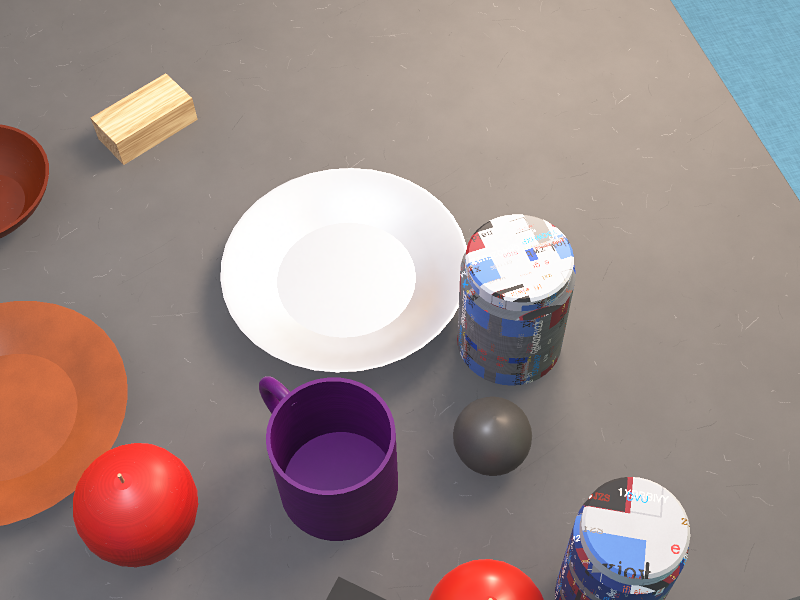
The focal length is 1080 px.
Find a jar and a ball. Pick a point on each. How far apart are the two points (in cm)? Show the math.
Jar: pixel (625, 544), depth ~ 62.1 cm
Ball: pixel (492, 436), depth ~ 75.2 cm
Offset across the image ~ 7.9 cm
Depth offset = 75.2 - 62.1 = 13.1 cm
Total distance = sqrt(offset across the image**2 + depth offset**2) = sqrt(7.9**2 + 13.1**2) = 15.3 cm
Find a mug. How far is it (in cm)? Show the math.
Position in the image: (332, 455)
Edges: (323, 378), (343, 540)
Span in pixels = sqrt((343 - 323)**2 + (540 - 378)**2) = 163 px
Physical span ~ 11.6 cm
Distance from the camera = focal length * physical span / span in pixels = 1080 * 11.6 / 163 = 76.9 cm
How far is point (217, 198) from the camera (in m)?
0.941
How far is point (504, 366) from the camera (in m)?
0.804
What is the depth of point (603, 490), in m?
0.639
